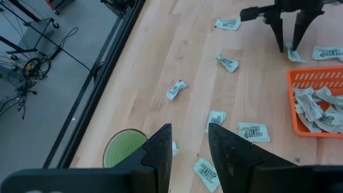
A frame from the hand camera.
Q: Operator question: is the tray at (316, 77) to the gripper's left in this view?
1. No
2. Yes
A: 1
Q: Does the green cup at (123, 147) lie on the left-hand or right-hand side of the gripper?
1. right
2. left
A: 2
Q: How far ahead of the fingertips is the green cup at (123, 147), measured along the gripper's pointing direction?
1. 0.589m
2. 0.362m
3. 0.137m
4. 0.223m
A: 3
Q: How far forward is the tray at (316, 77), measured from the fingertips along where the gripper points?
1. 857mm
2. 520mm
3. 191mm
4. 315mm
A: 3
